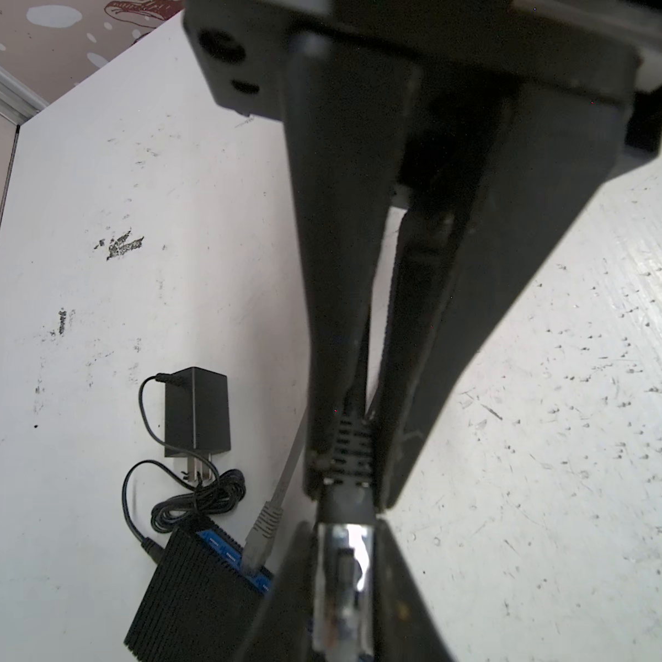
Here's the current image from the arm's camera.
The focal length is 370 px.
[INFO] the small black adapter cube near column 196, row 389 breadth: 3.9 cm.
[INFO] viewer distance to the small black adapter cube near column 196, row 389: 23.5 cm.
